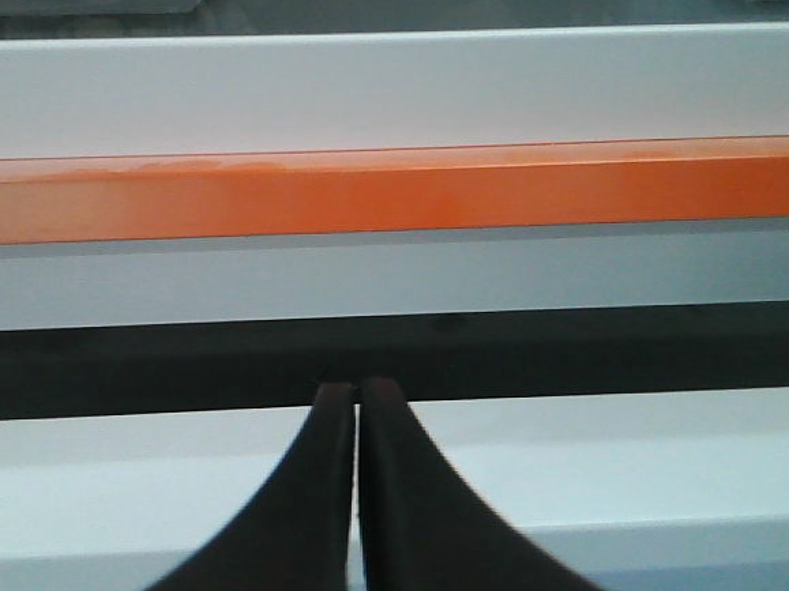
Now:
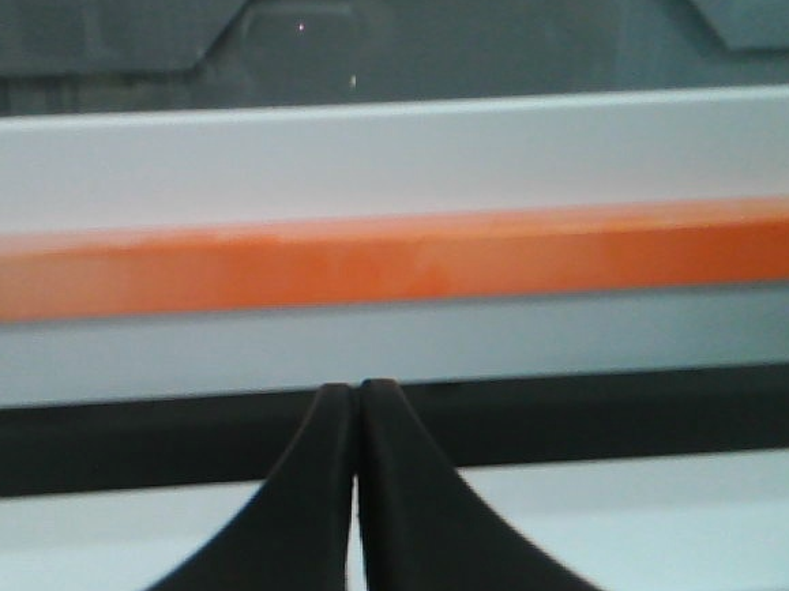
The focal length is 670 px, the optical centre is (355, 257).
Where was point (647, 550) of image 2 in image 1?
[647, 483]
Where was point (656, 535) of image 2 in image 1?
[655, 469]
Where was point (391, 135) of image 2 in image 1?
[402, 60]
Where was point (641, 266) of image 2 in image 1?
[655, 200]
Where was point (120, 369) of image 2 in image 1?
[123, 299]
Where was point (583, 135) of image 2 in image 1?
[602, 63]
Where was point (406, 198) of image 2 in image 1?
[416, 127]
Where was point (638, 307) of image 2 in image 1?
[649, 243]
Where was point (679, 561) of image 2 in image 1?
[678, 494]
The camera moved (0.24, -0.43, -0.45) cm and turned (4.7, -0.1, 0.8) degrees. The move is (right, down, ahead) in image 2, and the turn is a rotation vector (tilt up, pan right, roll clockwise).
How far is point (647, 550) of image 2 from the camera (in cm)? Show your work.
Same point in image 1: (647, 483)
Lens distortion: small
With the camera's turn undone = (647, 483) rotated by (-4.7, 0.1, -0.8) degrees = (661, 542)
Shift in x = 661 - 647 = 14 px
Pixels from centre = 661 - 355 = 306 px
Depth = (focal length * move right - pixels from centre * move ahead) / shift = (670 * 0.24 - 306 * (-0.45)) / 14 = (160.8 - (-137.7)) / 14 = 298.5 / 14 = 21.3 cm
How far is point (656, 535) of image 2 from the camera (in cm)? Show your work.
Same point in image 1: (655, 469)
Lens distortion: small
With the camera's turn undone = (655, 469) rotated by (-4.7, 0.1, -0.8) degrees = (669, 527)
Shift in x = 669 - 656 = 13 px
Pixels from centre = 669 - 355 = 314 px
Depth = (focal length * move right - pixels from centre * move ahead) / shift = (670 * 0.24 - 314 * (-0.45)) / 13 = (160.8 - (-141.3)) / 13 = 302.1 / 13 = 23.2 cm
